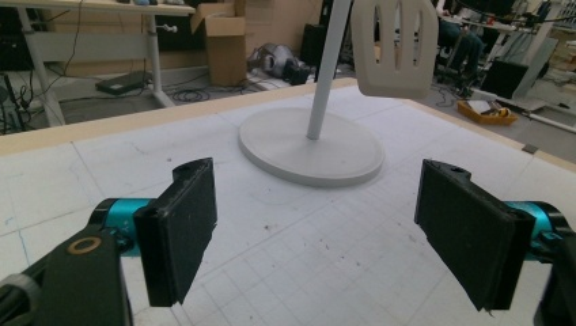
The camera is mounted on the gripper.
Estimate, in the real 3D scene, the distance from the surface at (518,16) to the surface at (457,151). (in m)
=> 4.097
Give me the difference in range between the surface at (518,16) and the surface at (260,68), the first being farther. (in m)
=> 0.625
The surface at (288,148) or the surface at (453,302), farther from camera?
=> surface at (288,148)
What's the depth of the surface at (457,151) in this frame in m?
=> 0.479
the depth at the surface at (110,82) in m?
=> 2.085
Could you estimate how far the surface at (529,276) is from the camera in m?
=> 0.271
Please give distance of the surface at (260,68) from the surface at (453,302). (in m)
=> 2.718
